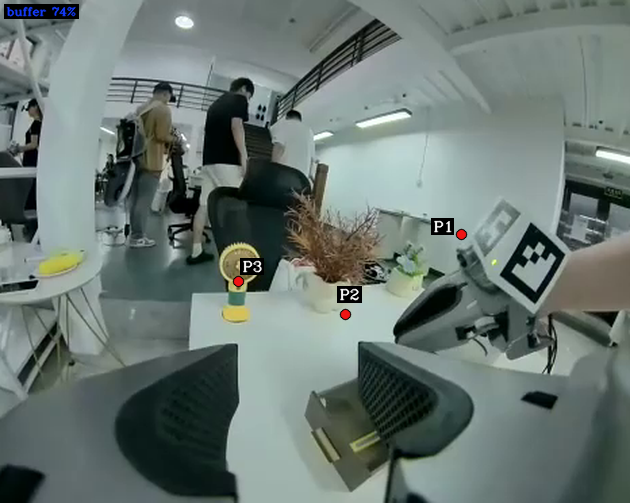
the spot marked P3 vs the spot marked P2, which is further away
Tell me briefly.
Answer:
the spot marked P2
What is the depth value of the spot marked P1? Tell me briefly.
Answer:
Depth: 2.43m.
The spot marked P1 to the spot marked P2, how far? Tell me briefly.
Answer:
My estimate is 2.74m.
